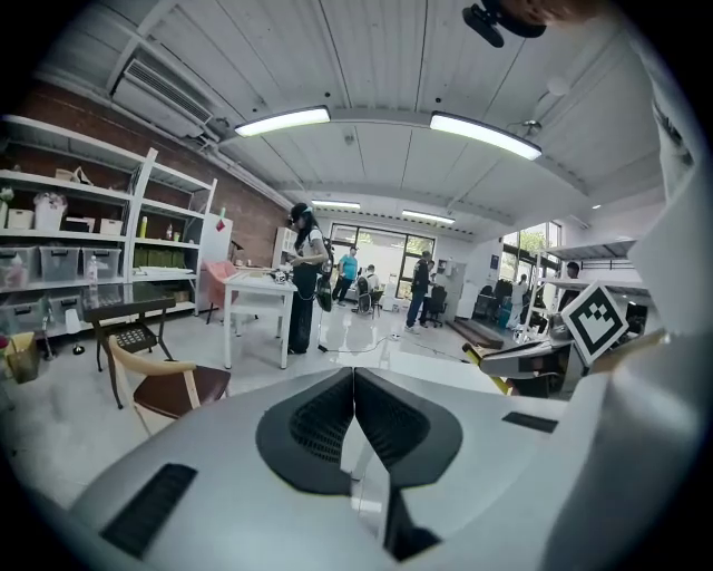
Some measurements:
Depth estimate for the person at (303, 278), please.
~1.6 m

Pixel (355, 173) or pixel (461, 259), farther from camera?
Pixel (461, 259)

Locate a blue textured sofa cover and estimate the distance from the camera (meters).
Not in the image

